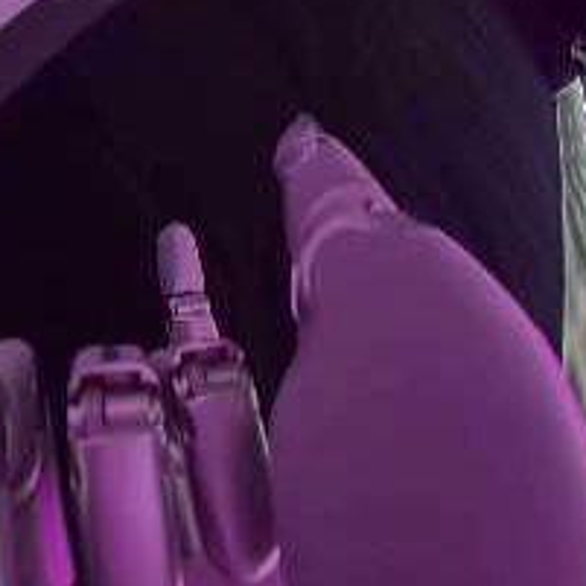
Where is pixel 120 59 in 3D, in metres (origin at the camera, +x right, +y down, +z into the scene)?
(-0.176, -0.194, 0.357)

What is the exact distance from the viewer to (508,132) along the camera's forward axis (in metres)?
1.489

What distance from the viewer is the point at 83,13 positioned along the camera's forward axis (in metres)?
0.309

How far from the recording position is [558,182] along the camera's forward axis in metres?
1.769

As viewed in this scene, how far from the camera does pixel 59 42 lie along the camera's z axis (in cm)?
29.9

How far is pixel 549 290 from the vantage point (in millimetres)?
1413

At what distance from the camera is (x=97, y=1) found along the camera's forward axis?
32.0 centimetres

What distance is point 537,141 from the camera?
171.0 centimetres

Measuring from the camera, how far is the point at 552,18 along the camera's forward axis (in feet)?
6.532

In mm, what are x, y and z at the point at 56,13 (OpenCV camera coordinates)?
(-204, -197, 275)

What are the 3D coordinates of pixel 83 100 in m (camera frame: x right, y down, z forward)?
(-0.197, -0.147, 0.325)

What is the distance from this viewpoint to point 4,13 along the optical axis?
0.189 m
